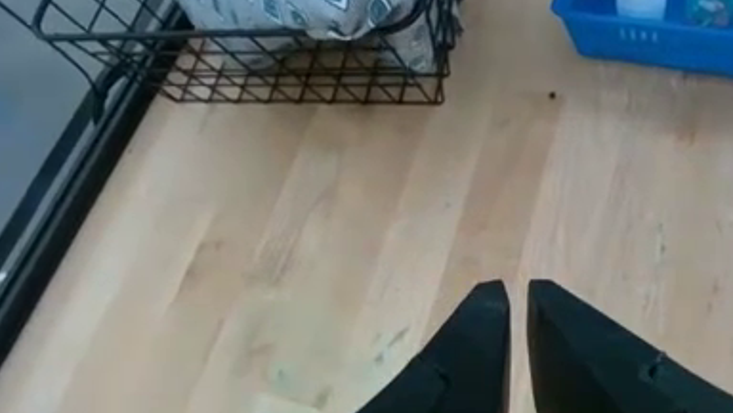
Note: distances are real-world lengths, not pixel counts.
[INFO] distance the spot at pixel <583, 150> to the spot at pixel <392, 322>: 17 cm
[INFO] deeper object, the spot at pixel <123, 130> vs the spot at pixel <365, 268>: the spot at pixel <123, 130>
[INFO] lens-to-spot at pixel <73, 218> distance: 52 cm
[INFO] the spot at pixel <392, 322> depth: 40 cm
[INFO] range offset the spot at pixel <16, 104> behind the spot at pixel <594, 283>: 162 cm
